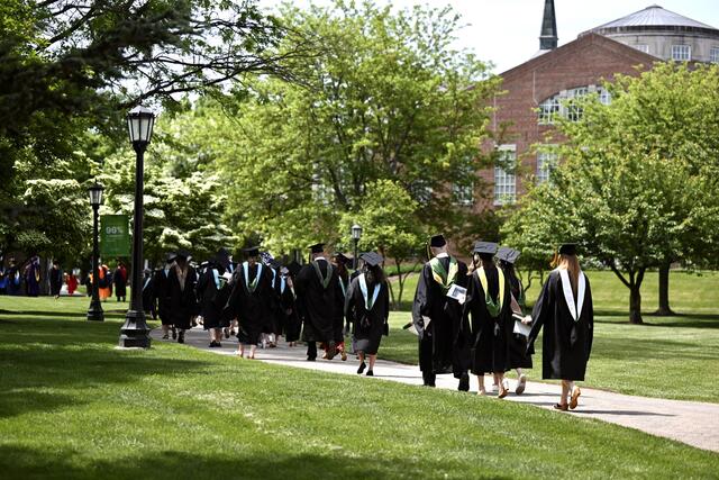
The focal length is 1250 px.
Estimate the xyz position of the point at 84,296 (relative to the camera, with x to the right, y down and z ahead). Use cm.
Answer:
(-1262, 258, 5731)

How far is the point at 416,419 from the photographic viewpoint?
10.4m

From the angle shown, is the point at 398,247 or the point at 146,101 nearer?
the point at 146,101

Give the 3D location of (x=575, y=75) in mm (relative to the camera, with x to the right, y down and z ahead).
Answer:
(12452, -9444, 71812)

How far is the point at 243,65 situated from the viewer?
23109 mm

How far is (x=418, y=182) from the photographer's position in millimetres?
52719

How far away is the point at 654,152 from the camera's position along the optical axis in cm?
4697

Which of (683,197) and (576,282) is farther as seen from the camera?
(683,197)

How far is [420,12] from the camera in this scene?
50906 millimetres

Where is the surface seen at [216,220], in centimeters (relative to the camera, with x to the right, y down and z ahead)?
(-547, -73, 4762)

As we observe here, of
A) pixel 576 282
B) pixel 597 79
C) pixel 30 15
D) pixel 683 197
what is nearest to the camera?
pixel 576 282

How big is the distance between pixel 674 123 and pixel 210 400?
43447 millimetres

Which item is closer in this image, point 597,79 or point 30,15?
point 30,15

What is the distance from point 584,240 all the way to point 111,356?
101 ft

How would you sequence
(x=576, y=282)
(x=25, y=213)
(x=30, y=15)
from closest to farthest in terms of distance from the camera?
(x=25, y=213), (x=576, y=282), (x=30, y=15)

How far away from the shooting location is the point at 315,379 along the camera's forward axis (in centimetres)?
1359

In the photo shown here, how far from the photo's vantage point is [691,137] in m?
50.5

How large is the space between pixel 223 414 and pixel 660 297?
44.9m

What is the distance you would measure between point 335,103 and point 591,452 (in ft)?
136

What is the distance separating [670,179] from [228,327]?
2328cm

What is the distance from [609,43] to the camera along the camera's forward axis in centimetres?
7119

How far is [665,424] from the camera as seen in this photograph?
38.8ft

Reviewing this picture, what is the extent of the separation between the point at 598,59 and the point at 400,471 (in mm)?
65768
